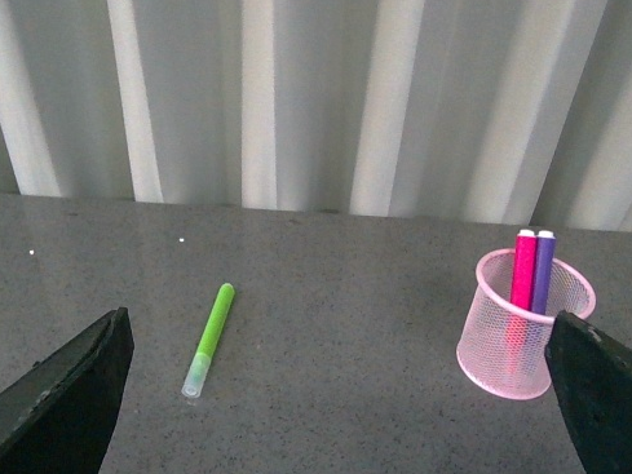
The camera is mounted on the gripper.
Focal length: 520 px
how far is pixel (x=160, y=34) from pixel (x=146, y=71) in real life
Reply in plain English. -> They're about 4.4cm apart.
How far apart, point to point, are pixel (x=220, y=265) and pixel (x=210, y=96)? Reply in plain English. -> The distance is about 21.8cm.
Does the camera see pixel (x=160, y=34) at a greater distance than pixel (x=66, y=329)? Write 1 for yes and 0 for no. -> 1
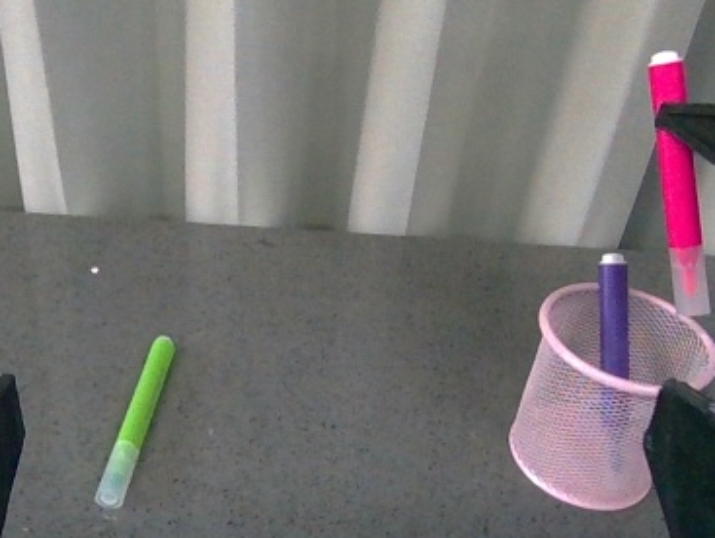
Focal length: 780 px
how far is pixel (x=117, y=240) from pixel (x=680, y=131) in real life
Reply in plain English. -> They're about 44.2cm apart.
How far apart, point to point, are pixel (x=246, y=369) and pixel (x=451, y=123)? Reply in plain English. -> The distance is about 27.1cm.
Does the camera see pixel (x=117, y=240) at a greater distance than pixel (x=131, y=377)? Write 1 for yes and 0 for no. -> 1
